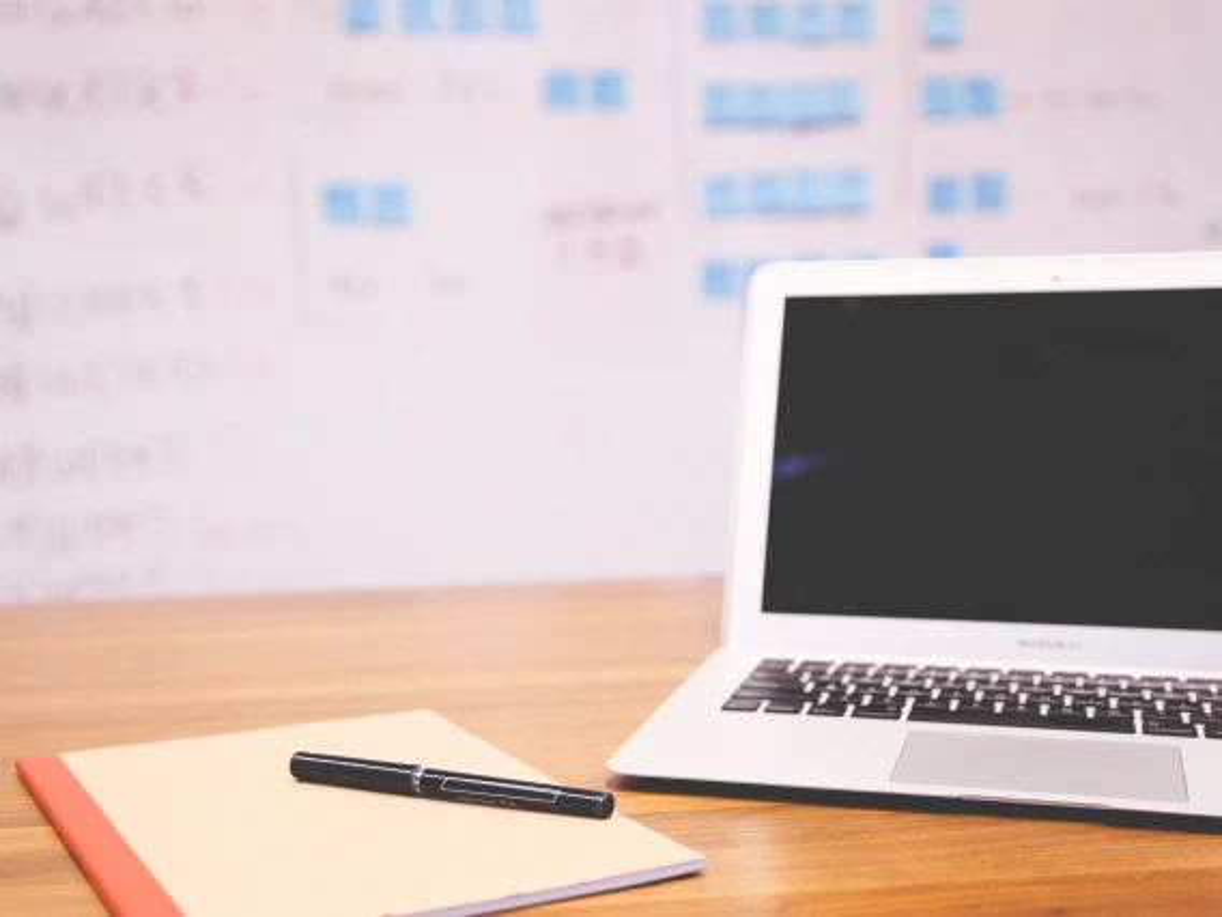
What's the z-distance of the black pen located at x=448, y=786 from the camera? approximately 87.9 cm
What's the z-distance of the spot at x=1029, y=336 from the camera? approximately 110.5 cm
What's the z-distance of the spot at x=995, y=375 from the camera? approximately 110.3 cm
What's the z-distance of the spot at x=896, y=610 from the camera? approximately 108.9 cm
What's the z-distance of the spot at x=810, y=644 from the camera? approximately 110.1 cm
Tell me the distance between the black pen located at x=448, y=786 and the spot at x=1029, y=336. approximately 40.0 cm
